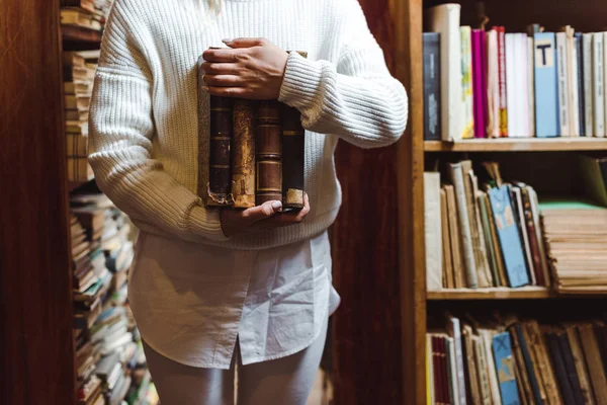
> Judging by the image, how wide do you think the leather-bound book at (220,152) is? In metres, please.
Something like 0.03 m.
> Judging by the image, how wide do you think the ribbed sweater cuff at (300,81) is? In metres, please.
Something like 0.08 m.
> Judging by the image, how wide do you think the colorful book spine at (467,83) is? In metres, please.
Something like 0.02 m.
